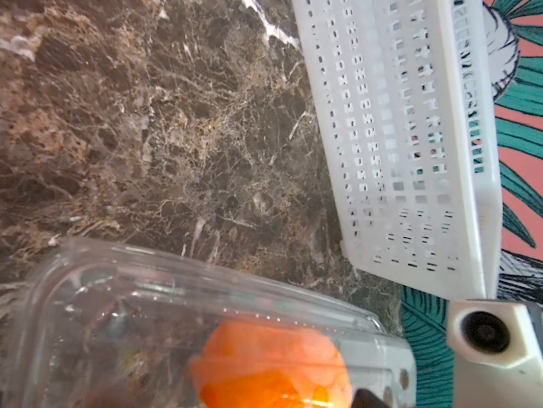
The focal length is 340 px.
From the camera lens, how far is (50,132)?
12.0 centimetres

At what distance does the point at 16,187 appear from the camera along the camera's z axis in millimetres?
107

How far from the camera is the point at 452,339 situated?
0.22 m

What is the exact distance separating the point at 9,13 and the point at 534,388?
0.942ft

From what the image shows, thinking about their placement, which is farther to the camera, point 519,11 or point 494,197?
point 519,11

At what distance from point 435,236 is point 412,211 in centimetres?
2.3

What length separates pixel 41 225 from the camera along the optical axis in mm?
114

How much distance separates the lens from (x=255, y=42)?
258 millimetres

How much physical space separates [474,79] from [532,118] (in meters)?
0.12

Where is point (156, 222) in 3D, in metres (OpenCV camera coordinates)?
(-0.059, 0.008, 0.164)

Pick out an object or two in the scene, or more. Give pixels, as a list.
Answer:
- container [73, 320]

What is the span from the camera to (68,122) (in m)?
0.13

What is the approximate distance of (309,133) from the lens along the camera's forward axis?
32.3 cm

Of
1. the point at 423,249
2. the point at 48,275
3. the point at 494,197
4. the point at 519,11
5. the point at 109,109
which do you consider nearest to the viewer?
the point at 48,275

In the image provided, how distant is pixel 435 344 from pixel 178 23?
22.34 inches

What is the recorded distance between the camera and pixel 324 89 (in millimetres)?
317

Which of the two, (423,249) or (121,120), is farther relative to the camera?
(423,249)

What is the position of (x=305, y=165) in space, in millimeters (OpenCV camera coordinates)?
(24, -31, 311)
